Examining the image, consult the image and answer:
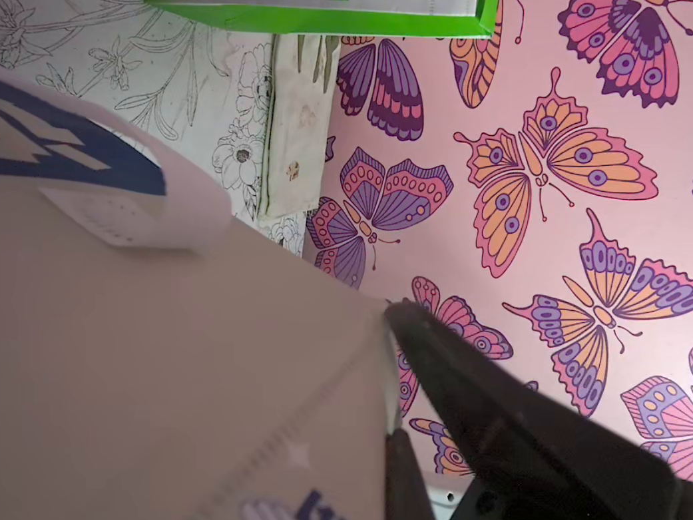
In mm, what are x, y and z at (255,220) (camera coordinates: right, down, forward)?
(-111, -49, 567)

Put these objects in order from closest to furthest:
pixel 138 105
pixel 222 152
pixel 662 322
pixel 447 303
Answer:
pixel 138 105 < pixel 222 152 < pixel 662 322 < pixel 447 303

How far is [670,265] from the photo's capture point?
0.519 meters

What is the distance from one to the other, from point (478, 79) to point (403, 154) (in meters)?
0.146

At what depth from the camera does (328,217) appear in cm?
71.8

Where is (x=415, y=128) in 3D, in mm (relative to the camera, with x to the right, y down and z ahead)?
(101, -181, 630)

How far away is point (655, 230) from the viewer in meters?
0.519

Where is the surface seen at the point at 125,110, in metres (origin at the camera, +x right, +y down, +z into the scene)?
(-0.179, -0.117, 0.373)

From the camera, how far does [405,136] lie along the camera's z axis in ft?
2.095

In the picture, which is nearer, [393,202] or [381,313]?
[381,313]

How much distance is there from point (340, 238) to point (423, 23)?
44.2 centimetres

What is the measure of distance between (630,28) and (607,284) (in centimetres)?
29.9

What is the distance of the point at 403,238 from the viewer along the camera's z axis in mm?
668

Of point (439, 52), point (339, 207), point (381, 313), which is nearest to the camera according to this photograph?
point (381, 313)

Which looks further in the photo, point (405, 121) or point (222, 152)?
point (405, 121)

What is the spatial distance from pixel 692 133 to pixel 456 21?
0.392 m

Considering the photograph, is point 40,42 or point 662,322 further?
point 662,322

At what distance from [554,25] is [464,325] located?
40.0 centimetres

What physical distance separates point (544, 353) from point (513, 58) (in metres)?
0.375

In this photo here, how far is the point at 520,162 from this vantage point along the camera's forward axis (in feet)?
1.883

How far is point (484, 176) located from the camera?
59.8cm

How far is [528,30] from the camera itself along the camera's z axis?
53.9 centimetres

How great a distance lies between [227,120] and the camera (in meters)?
0.483
